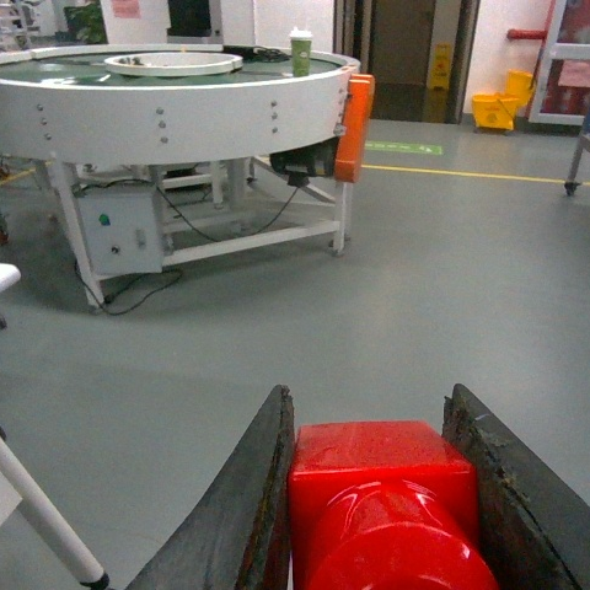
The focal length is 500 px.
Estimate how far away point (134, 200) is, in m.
1.768
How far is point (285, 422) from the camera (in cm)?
9.0
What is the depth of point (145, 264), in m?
1.898
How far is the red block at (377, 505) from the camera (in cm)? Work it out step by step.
Actual size ≈ 3.1 cm
Endpoints: (289, 505), (477, 505)
Apparent size = 477 − 289 = 188 px
Depth = focal length × actual size / apparent size = 500 × 3.1 / 188 = 8.2 cm
